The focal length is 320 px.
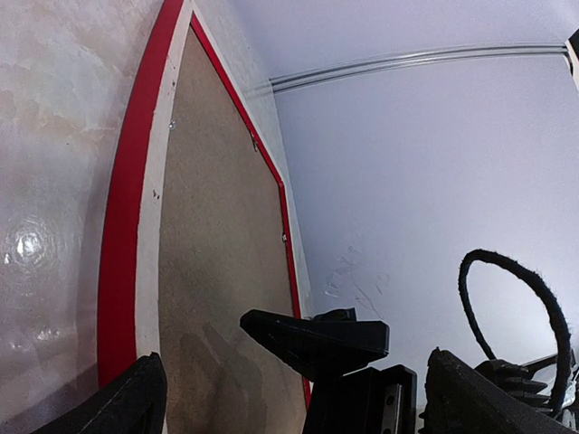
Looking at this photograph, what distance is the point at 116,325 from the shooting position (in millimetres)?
101

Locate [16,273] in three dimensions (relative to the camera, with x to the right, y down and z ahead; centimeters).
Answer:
(-8.3, 1.7, 7.1)

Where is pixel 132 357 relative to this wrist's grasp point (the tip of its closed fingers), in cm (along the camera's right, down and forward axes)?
(-5.7, -0.1, 0.2)

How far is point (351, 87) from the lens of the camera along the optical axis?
0.752 metres

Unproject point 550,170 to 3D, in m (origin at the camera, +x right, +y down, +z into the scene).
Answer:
(0.699, -0.127, 0.653)

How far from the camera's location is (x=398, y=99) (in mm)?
731

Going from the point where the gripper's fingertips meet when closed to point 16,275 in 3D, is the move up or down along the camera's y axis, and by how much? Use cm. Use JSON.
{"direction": "up", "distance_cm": 3.3}

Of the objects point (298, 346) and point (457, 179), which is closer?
point (298, 346)

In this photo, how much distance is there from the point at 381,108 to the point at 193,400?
75.3 centimetres

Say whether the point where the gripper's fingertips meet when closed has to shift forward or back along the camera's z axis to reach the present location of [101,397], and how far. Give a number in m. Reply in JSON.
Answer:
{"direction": "back", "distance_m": 0.031}

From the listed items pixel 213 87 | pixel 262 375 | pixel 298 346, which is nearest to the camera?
pixel 298 346

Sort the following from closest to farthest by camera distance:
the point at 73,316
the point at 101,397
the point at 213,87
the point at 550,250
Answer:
the point at 101,397 < the point at 73,316 < the point at 213,87 < the point at 550,250

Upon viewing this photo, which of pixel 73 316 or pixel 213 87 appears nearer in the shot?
pixel 73 316

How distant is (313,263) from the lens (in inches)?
29.14

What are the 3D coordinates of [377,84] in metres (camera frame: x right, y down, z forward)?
(0.221, -0.338, 0.742)

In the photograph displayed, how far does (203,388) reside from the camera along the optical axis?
0.474 feet

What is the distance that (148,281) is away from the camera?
0.373 feet

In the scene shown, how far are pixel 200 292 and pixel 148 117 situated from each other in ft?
0.321

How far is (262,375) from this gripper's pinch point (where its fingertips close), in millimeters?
157

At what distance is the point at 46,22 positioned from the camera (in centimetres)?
8.7

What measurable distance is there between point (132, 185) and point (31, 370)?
0.083 m

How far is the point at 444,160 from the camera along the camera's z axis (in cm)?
70.4

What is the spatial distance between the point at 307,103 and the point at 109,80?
26.85 inches

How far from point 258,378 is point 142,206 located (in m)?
0.167

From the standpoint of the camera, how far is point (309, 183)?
75.1 centimetres

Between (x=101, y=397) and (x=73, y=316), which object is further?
(x=73, y=316)

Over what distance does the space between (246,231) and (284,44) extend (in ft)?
1.670
